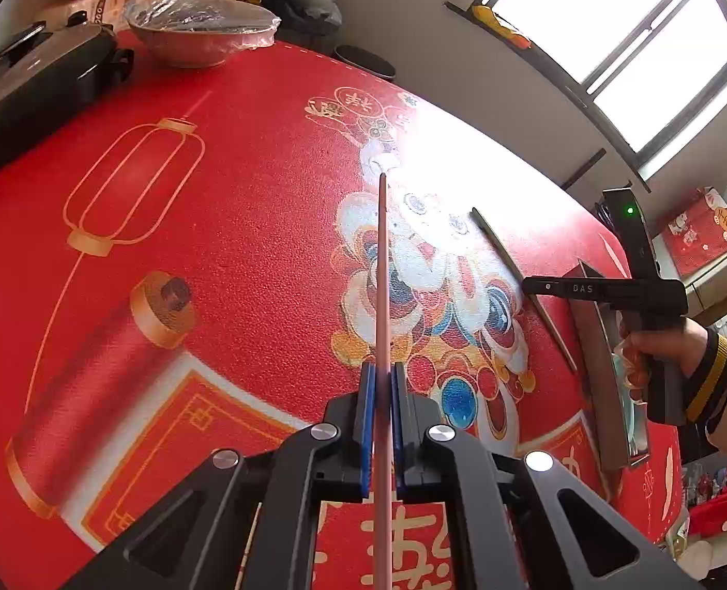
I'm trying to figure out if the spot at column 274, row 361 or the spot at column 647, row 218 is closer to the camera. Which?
The spot at column 274, row 361
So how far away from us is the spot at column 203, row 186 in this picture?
Approximately 20.9 cm
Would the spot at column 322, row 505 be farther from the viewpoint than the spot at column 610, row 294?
No
